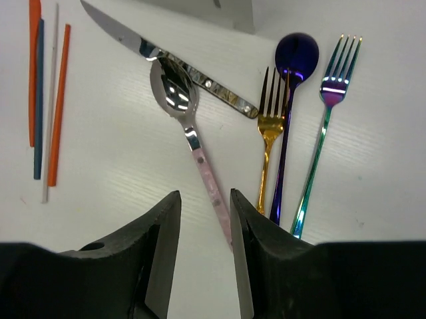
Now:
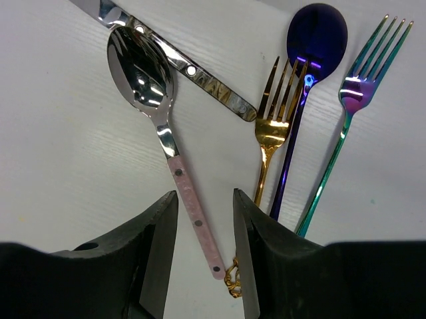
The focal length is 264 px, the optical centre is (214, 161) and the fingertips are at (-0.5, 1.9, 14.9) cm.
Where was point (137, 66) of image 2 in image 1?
[170, 80]
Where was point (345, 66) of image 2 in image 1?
[321, 73]
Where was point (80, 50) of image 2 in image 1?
[130, 78]
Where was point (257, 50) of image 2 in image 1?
[255, 67]
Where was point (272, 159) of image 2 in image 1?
[273, 147]
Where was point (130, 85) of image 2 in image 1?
[165, 94]
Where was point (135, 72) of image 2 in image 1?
[168, 84]
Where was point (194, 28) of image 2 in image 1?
[209, 56]
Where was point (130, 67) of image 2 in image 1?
[165, 82]
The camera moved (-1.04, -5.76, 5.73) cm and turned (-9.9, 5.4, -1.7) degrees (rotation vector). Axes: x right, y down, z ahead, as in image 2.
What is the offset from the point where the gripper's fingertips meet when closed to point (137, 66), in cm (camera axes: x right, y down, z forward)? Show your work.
In image 1: (170, 80)
Lens distortion: small
Corrected for the turn = (170, 80) rotated by (9.9, -5.4, 1.7) degrees = (143, 22)
Disparity in y = 22 − 66 = -44 px
Pixels from centre = 22 − 161 = -139 px
Depth = (focal length × move down − pixels from centre × move ahead) / disparity = (264 × (-5.76) − (-139) × 5.73) / (-44) = (-1520.64 − (-796.47)) / (-44) = -724.17 / (-44) = 16.5 cm
Right of the camera = (x − centre x) × depth / focal length = (137 − 214) × 16.5 / 264 = -4.8 cm
Down from the camera = (y − centre y) × depth / focal length = (66 − 161) × 16.5 / 264 = -5.9 cm
From the fingertips = (right, down, depth) − fingertips = (-4.8, -5.9, 16.5) − (-0.5, 1.9, 14.9) = (-4.3, -7.8, 1.6) cm
Between the fingers? no
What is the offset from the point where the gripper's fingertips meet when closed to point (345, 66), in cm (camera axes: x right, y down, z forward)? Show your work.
In image 1: (321, 73)
Lens distortion: small
Corrected for the turn = (321, 73) rotated by (9.9, -5.4, 1.7) degrees = (303, 26)
Disparity in x = 303 − 345 = -42 px
Pixels from centre = 303 − 214 = 89 px
Depth = (focal length × move right − pixels from centre × move ahead) / disparity = (264 × (-1.04) − 89 × 5.73) / (-42) = (-274.56 − 509.97) / (-42) = -784.53 / (-42) = 18.7 cm
Right of the camera = (x − centre x) × depth / focal length = (345 − 214) × 18.7 / 264 = 9.3 cm
Down from the camera = (y − centre y) × depth / focal length = (66 − 161) × 18.7 / 264 = -6.7 cm
From the fingertips = (right, down, depth) − fingertips = (9.3, -6.7, 18.7) − (-0.5, 1.9, 14.9) = (9.8, -8.6, 3.8) cm
Between the fingers? no
